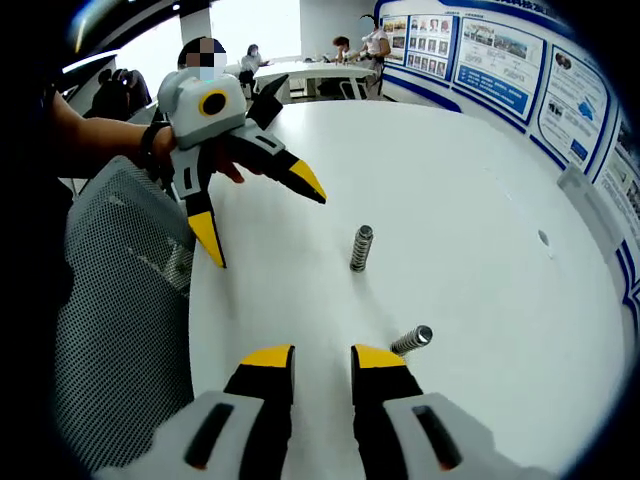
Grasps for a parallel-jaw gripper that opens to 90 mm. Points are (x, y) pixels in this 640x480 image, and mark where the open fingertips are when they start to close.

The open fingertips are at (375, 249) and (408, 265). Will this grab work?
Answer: No

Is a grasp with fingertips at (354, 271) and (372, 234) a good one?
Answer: Yes

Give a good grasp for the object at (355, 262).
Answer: [[344, 243], [378, 258]]

